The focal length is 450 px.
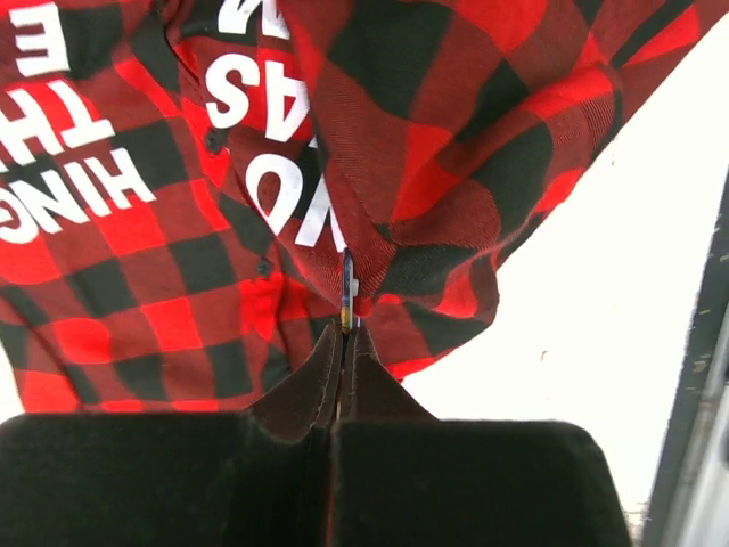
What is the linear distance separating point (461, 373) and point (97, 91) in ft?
0.98

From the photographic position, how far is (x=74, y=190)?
0.890 feet

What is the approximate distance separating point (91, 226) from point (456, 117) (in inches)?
9.59

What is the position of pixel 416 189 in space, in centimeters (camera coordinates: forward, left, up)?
(15.0, -1.6, 3.0)

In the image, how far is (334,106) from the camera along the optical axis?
0.14 metres

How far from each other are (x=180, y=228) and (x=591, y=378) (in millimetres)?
316

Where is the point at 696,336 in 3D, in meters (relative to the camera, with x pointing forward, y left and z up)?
(0.318, -0.237, -0.042)

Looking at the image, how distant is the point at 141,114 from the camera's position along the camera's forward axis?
251 millimetres

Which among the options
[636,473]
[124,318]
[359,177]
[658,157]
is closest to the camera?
[359,177]

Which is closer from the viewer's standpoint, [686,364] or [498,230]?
[498,230]

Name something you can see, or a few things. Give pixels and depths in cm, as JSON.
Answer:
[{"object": "brooch", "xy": [347, 291], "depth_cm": 13.4}, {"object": "garment", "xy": [137, 296], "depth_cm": 30.2}]

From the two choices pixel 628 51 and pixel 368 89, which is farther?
pixel 628 51

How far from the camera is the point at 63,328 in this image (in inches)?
12.48

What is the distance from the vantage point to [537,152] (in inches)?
6.34

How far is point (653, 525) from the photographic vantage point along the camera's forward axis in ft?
1.37

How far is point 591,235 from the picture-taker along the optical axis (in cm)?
28.6

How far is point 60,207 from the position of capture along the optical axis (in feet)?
0.91

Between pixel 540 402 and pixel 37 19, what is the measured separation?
0.41m
